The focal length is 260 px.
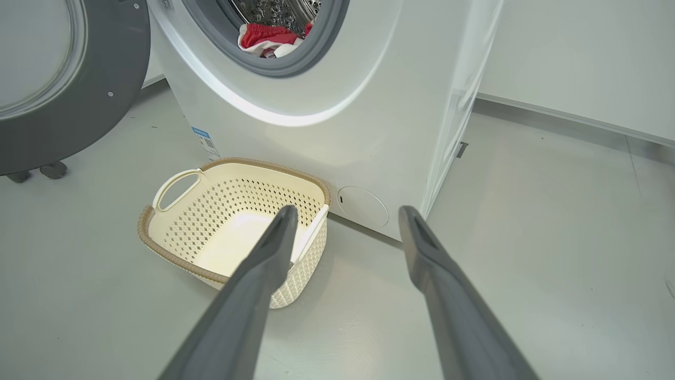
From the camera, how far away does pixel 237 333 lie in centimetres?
6.5

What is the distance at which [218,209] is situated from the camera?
57.6 cm

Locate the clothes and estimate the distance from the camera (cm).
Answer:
(261, 36), 44.7 cm

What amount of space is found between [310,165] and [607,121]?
2.853 ft

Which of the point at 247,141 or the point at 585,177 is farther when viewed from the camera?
the point at 585,177

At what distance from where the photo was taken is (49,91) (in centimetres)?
36.5

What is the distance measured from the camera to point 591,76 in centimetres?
67.0

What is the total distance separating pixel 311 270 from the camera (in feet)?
1.546

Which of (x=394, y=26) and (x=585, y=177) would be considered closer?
(x=394, y=26)

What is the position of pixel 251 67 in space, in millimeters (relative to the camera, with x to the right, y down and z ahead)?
(-146, -241, 444)

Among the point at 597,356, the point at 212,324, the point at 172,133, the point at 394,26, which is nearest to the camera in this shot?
the point at 212,324

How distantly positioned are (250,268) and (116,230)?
0.752m

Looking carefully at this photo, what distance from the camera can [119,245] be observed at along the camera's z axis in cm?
59.9

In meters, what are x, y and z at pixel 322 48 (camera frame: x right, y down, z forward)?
(-0.019, -0.220, 0.358)

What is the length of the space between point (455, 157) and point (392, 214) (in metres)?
0.401

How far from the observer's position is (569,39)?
64.3cm

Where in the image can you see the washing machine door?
(79,131)

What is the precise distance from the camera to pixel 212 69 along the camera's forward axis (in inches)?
19.42

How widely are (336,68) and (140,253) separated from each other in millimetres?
575
